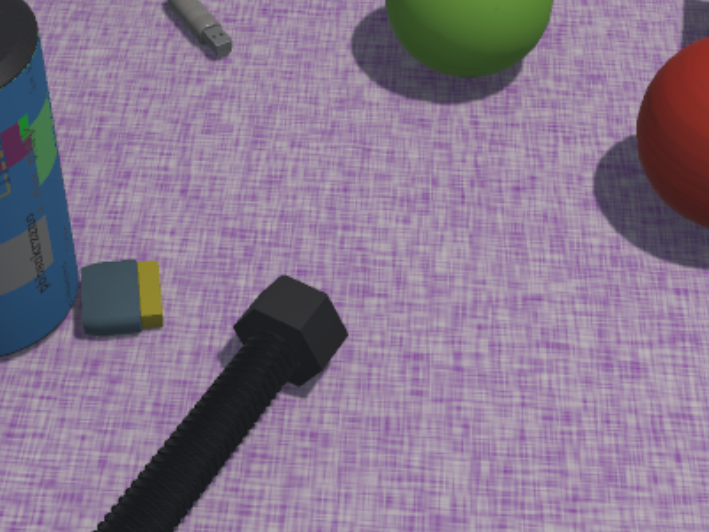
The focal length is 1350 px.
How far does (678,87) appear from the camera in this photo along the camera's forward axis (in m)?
0.491

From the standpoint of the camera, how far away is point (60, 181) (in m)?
0.449

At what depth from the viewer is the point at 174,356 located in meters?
0.476

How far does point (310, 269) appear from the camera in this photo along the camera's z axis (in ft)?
1.657

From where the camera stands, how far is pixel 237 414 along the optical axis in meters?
0.433

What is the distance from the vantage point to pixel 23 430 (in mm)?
452

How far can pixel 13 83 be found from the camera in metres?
0.394

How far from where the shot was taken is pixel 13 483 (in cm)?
43.9
